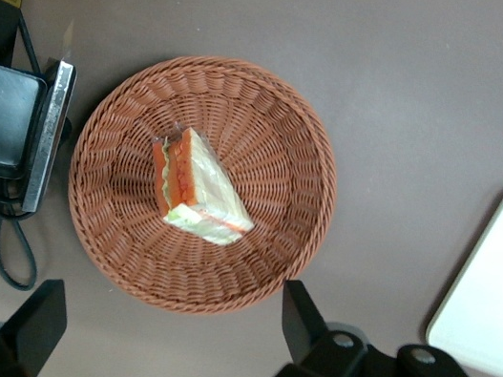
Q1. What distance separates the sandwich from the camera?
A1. Somewhere near 33.5 centimetres.

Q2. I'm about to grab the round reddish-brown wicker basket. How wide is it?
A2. Something like 28.9 centimetres.

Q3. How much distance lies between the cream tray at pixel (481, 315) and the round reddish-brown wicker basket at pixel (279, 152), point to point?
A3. approx 38.8 centimetres

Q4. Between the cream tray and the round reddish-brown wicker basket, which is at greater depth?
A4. The cream tray is further.

